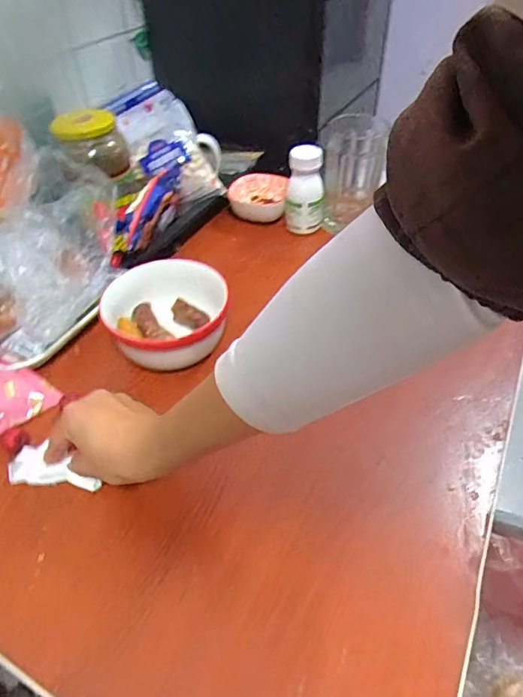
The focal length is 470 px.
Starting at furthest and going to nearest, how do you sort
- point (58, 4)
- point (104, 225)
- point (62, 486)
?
1. point (58, 4)
2. point (104, 225)
3. point (62, 486)

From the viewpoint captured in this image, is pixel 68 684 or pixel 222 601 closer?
pixel 68 684

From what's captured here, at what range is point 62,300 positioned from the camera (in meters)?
0.462

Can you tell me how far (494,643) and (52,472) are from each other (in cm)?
37.0

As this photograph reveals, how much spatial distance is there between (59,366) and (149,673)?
0.956 feet

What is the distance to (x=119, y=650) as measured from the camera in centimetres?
30.6

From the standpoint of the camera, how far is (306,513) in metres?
0.379

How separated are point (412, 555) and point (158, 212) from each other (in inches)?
17.76

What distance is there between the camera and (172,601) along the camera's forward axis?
1.077ft

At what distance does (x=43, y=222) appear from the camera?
47.0cm

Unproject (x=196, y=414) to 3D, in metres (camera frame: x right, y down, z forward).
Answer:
(-0.042, 0.043, 0.306)

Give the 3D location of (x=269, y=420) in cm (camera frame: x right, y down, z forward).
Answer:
(0.5, 4.2, 27.4)

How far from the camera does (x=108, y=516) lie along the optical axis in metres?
0.367

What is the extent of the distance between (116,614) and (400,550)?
20.9 centimetres

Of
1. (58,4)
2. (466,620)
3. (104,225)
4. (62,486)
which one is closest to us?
(466,620)

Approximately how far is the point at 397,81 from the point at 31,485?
3.277ft

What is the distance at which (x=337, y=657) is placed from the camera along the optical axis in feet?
1.002

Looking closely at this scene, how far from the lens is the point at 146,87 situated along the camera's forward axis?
1.920ft

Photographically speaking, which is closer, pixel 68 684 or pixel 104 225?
pixel 68 684

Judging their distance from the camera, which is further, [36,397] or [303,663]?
[36,397]

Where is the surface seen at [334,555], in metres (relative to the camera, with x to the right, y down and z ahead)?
(0.055, 0.157, 0.358)

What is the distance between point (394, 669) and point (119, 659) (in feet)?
0.573

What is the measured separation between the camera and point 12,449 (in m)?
0.403
